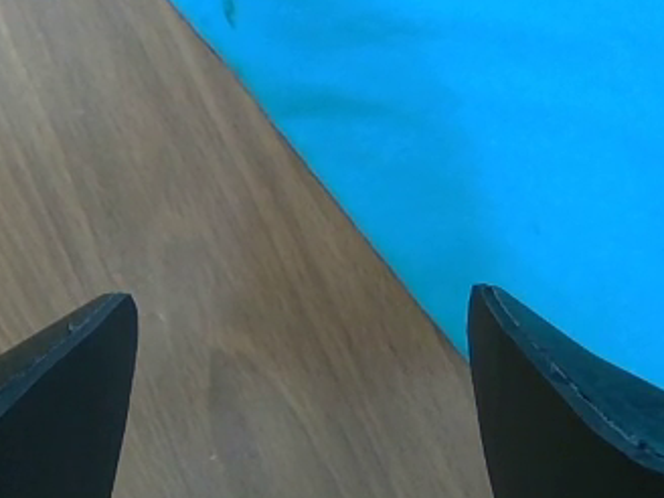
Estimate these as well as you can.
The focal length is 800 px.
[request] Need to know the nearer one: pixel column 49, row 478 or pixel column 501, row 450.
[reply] I'd say pixel column 49, row 478.
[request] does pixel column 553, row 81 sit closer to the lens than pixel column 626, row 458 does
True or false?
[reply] False.
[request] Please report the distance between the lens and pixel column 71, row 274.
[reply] Maybe 8.6 inches.
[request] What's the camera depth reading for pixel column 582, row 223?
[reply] 8.3 inches from the camera.
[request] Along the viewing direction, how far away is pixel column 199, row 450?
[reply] Somewhere near 8.8 inches.
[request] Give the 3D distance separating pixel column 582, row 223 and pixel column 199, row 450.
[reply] My estimate is 4.8 inches.
